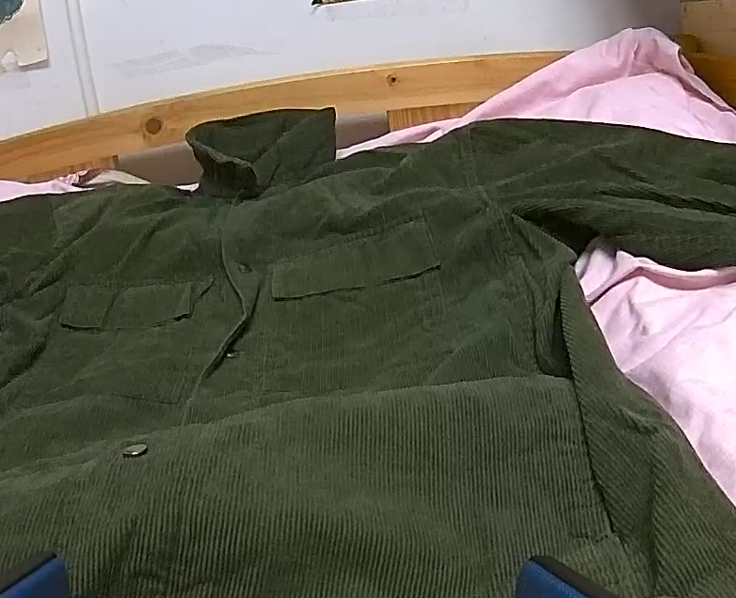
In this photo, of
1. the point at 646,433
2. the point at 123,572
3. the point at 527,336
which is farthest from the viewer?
the point at 527,336

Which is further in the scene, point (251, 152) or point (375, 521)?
point (251, 152)

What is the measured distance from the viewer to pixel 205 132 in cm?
81.4

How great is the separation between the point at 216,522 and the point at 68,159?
2.168 feet

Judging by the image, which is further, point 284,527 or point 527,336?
point 527,336

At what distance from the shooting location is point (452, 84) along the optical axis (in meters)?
0.809

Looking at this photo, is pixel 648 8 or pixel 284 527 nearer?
pixel 284 527

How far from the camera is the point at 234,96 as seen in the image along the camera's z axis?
810mm

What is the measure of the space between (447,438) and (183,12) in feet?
2.306

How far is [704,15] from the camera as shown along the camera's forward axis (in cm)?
73.8

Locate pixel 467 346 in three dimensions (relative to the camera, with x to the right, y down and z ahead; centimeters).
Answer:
(7.7, 3.6, 53.7)

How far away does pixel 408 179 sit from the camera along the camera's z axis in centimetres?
73.0

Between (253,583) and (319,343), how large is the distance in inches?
11.24

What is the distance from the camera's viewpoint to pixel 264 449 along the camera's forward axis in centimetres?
34.8

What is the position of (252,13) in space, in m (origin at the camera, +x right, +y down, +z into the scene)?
(-0.139, -0.372, 0.845)

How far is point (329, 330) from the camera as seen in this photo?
583 mm

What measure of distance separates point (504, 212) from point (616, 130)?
0.596 ft

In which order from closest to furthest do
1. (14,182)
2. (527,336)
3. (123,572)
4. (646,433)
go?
(123,572), (646,433), (527,336), (14,182)

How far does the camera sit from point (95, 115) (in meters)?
0.879

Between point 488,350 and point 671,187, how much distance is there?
264 mm

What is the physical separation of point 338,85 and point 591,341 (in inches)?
19.21

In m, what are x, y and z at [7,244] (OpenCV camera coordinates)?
(-0.358, -0.063, 0.637)

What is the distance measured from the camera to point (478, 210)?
647 mm
